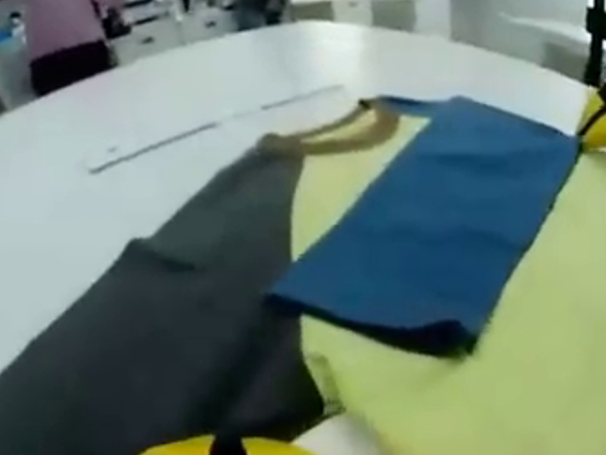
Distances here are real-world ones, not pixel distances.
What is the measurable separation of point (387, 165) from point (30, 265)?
24.1 centimetres

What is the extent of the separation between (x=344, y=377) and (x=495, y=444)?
0.197 feet

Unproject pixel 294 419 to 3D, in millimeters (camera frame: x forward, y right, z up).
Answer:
(117, -1, -63)

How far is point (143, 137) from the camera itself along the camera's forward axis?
34.6 centimetres

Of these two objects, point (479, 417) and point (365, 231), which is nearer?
point (479, 417)

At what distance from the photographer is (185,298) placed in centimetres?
16.7

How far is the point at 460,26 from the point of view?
4.186 m

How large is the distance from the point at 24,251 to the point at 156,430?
0.579ft

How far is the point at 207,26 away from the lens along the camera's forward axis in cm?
211.8

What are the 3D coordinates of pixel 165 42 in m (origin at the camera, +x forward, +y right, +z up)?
(2.002, -0.751, 1.113)

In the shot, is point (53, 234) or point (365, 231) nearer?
point (365, 231)

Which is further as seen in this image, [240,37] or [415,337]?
[240,37]

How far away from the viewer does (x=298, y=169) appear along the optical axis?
25.9cm

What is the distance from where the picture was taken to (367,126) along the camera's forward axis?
0.309 meters

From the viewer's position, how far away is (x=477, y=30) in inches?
159.31

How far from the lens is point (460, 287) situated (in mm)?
158

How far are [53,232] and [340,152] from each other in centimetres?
20.8

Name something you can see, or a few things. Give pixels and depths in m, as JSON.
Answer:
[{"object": "dark panel", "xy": [83, 430], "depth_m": 0.112}, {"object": "blue sleeve", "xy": [429, 222], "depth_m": 0.199}]
